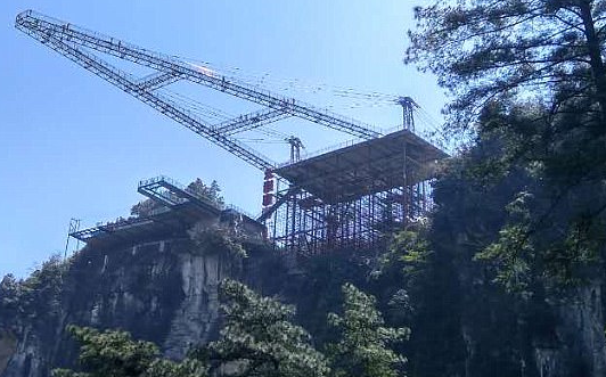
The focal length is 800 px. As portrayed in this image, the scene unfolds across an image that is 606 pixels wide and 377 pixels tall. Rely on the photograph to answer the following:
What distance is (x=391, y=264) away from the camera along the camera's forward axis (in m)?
46.7

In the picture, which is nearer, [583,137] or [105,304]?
[583,137]

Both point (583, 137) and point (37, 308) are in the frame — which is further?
point (37, 308)

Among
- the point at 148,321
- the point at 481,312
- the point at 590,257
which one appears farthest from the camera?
the point at 148,321

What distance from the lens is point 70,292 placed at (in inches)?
2394

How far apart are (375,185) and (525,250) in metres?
42.3

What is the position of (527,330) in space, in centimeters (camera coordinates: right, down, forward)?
(1038, 658, 3894)

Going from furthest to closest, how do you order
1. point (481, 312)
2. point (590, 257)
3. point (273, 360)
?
point (481, 312), point (273, 360), point (590, 257)

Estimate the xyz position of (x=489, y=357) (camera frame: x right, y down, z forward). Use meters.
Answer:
(8.71, 7.92, 39.42)

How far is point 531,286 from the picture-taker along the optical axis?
129 ft

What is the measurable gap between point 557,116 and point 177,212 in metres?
43.3

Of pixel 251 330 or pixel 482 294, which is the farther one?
pixel 482 294

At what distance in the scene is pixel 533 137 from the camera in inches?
641

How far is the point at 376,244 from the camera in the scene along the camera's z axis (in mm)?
53227

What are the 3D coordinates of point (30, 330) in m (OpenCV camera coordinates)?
(-20.64, 10.81, 59.75)

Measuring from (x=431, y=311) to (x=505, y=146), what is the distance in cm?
2648

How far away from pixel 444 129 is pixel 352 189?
1679 inches

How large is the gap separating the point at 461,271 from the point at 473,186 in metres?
4.87

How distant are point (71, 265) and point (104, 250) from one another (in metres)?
3.04

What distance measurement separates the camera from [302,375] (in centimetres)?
1909

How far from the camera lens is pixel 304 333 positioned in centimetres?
2104

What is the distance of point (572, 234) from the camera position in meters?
15.8

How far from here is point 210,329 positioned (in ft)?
179
